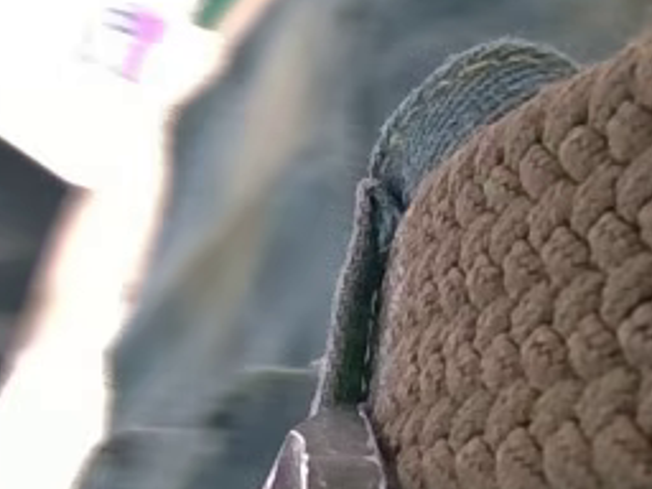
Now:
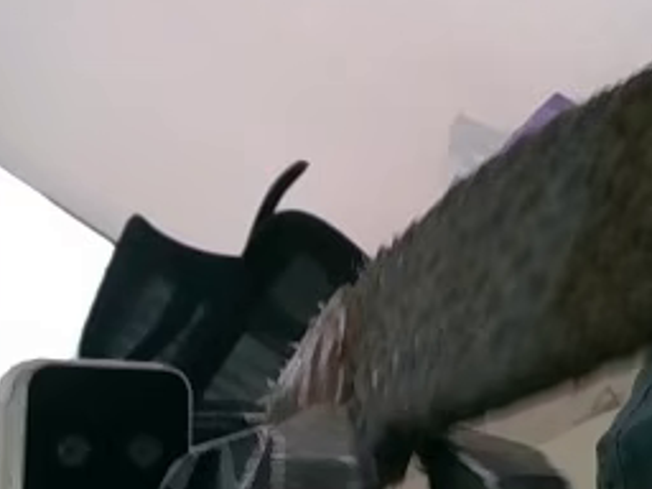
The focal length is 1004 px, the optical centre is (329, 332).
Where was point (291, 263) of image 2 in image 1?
out of view
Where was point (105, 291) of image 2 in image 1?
out of view
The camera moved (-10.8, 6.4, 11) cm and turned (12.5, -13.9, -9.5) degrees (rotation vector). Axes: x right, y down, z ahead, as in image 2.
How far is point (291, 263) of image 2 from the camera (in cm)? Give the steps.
Match in image 1: out of view, so can't triangulate
Depth: about 105.8 cm
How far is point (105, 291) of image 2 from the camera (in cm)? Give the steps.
Match in image 1: out of view, so can't triangulate
Depth: about 110.4 cm
